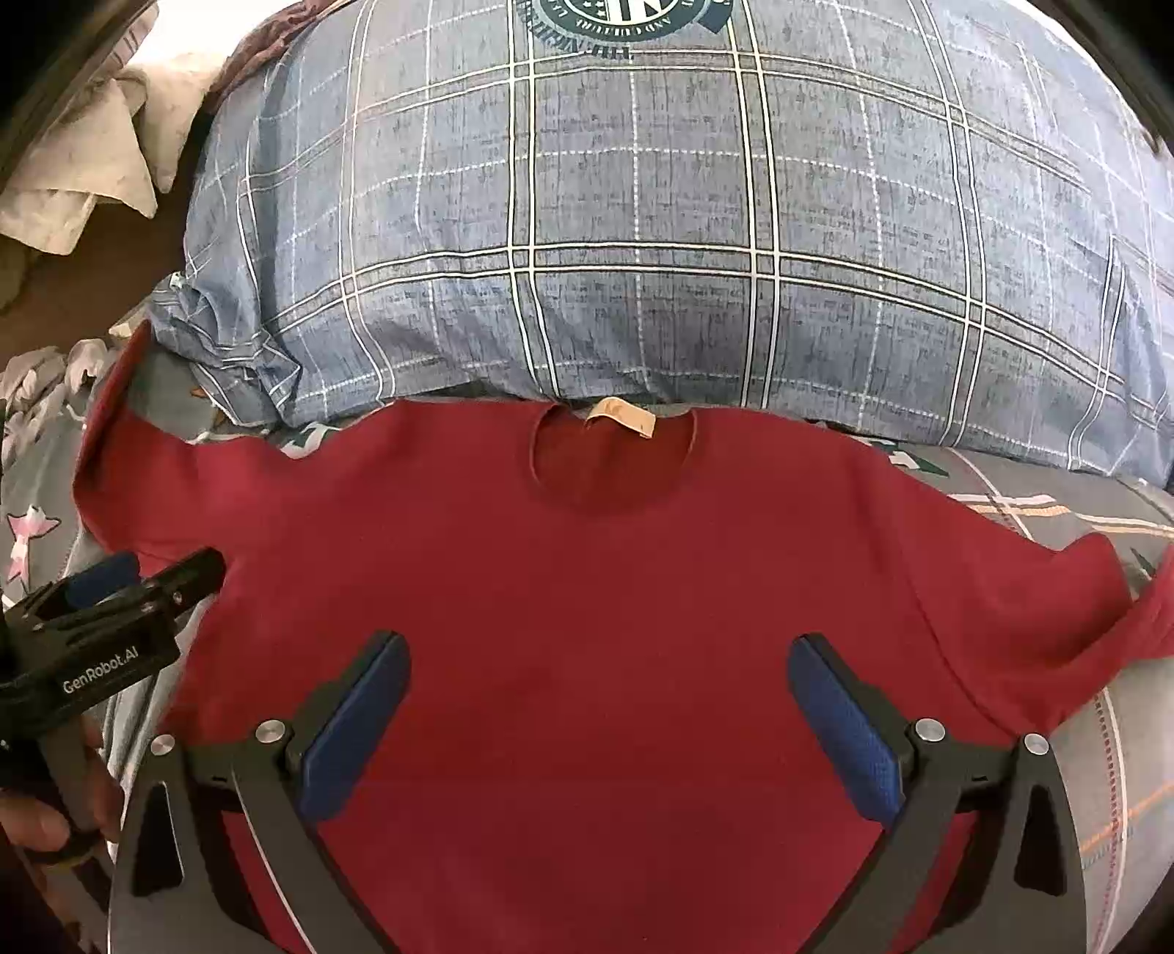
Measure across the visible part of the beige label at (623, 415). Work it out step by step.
Actual size ≈ 3.8 cm
Edges: (592, 406), (654, 424)
Apparent size = √((654 - 592)² + (424 - 406)²) = 65 px
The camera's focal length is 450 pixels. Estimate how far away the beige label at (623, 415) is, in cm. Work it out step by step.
Depth = focal length · actual size / apparent size = 450 · 3.8 / 65 = 26.3 cm
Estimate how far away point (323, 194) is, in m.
0.266
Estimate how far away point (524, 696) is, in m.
0.140
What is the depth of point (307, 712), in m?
0.068
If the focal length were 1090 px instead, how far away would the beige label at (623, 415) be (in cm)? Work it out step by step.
Depth = focal length · actual size / apparent size = 1090 · 3.8 / 65 = 63.7 cm
